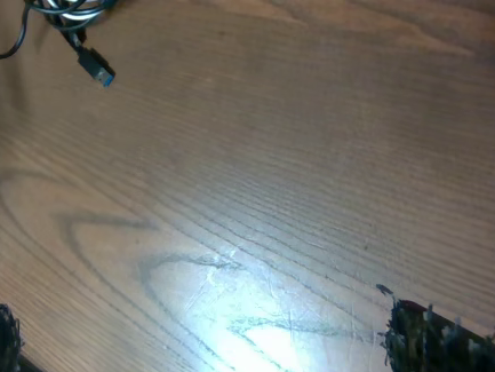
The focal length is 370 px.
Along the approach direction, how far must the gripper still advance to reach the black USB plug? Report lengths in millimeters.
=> 281 mm
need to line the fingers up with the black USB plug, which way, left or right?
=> Left
